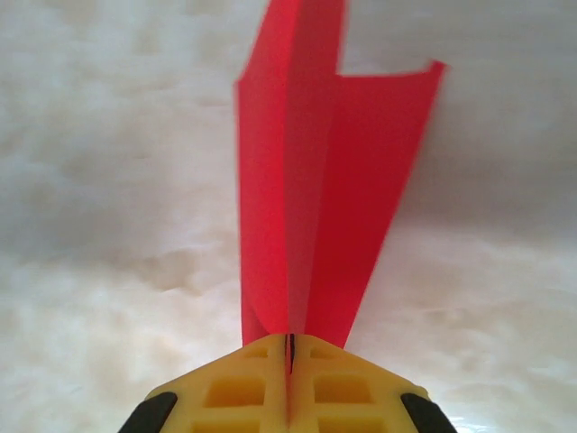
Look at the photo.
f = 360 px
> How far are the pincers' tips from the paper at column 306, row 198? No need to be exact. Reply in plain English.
Distance from the fingertips to the paper at column 306, row 198: 10 cm.
